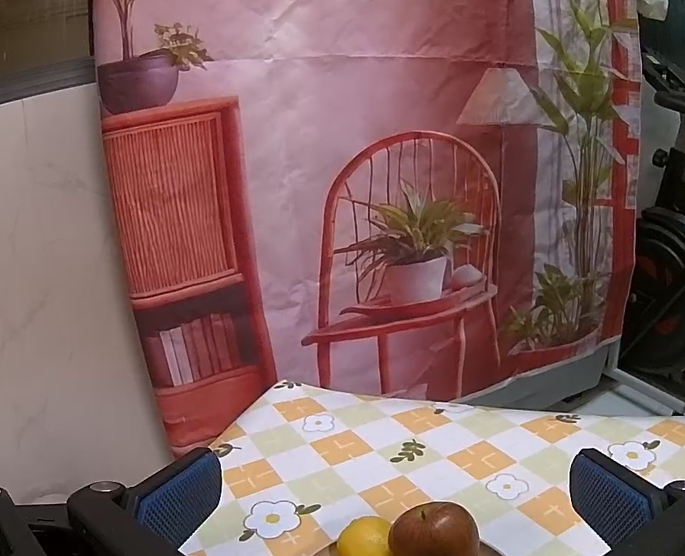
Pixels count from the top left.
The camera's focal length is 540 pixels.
point (654, 155) camera range: 130 centimetres
range point (88, 297) to point (61, 417): 28 centimetres
line length point (174, 159) to point (542, 239): 81 centimetres
viewer distance to point (88, 297): 105 centimetres
est. distance point (131, 365) to point (654, 155): 144 centimetres
nearest to cam (point (174, 159)|point (542, 239)): point (174, 159)
